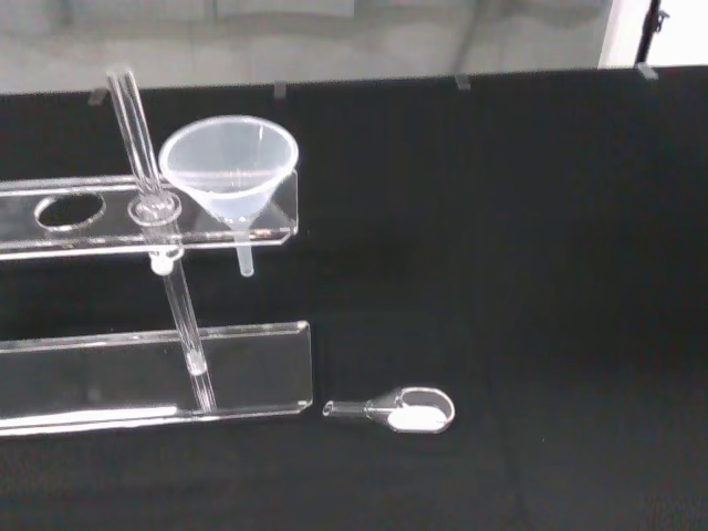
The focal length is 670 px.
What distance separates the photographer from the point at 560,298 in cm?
66.1

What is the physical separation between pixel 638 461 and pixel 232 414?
1.058 ft

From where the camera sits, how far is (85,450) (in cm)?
53.4

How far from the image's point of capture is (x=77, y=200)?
484mm

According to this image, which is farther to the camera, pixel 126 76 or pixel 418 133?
pixel 418 133

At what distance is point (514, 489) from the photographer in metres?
0.509

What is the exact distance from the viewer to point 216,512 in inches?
19.47

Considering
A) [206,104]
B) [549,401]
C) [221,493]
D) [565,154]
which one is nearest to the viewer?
[221,493]

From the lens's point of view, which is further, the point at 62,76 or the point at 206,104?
the point at 62,76

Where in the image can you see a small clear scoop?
(397,410)

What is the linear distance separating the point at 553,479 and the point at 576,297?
20.7 centimetres

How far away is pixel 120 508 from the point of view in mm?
498

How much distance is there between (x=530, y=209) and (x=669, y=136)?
0.260 metres

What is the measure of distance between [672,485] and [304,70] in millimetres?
960

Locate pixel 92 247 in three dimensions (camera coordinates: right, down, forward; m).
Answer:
(-0.173, -0.013, 0.443)

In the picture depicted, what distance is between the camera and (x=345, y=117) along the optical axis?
92.4cm

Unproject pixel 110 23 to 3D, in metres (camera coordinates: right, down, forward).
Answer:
(-0.421, -0.415, 1.164)

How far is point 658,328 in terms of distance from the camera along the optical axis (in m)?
0.631
